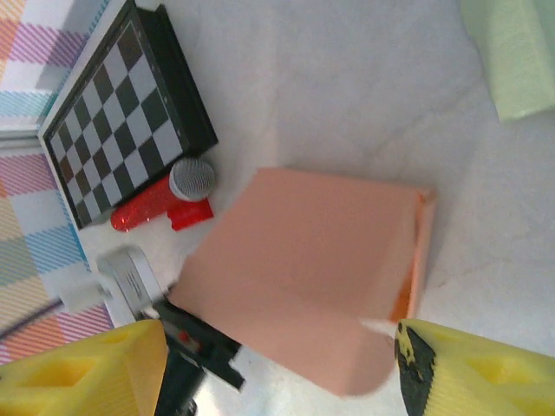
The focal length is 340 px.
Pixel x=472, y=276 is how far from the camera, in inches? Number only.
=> 10.4
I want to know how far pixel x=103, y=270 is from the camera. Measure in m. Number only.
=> 0.226
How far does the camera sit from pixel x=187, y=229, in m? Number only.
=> 0.471
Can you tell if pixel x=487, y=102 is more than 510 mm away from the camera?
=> No.
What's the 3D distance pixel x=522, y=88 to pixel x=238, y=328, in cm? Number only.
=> 23.5
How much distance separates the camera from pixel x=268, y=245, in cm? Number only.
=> 24.9
